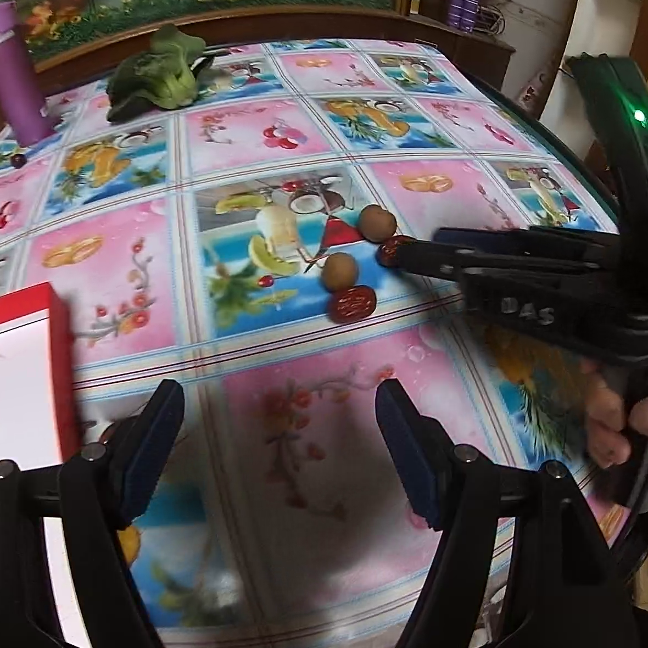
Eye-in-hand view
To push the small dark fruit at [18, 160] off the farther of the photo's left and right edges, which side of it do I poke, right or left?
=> Left.
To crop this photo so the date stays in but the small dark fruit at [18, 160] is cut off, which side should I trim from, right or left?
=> Left.
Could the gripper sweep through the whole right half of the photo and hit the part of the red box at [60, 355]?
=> No.
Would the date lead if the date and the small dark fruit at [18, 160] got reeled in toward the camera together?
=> Yes.
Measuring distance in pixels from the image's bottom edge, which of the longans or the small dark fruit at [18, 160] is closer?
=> The longans.
